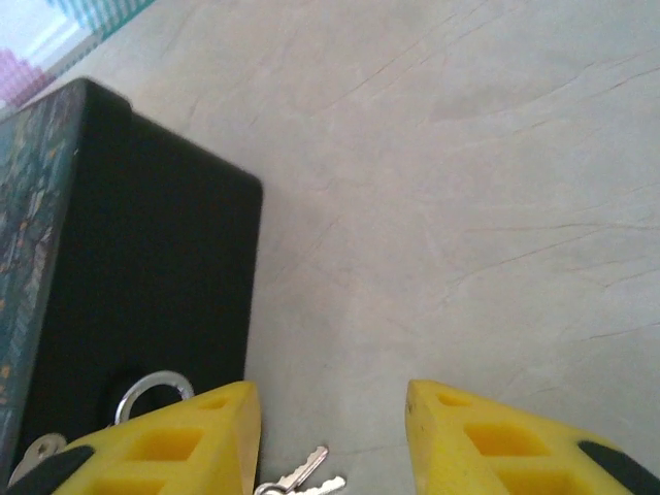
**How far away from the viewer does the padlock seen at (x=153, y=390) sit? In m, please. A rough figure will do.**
Roughly 0.14 metres from the viewpoint.

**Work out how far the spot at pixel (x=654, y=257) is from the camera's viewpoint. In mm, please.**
It's roughly 110 millimetres from the lens.

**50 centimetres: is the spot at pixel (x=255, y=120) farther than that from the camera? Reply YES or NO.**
NO

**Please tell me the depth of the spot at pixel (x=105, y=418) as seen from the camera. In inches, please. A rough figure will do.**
It's 5 inches away.

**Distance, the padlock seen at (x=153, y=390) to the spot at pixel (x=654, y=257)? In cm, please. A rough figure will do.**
I get 16 centimetres.

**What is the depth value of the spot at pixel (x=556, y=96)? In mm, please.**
The depth is 133 millimetres.

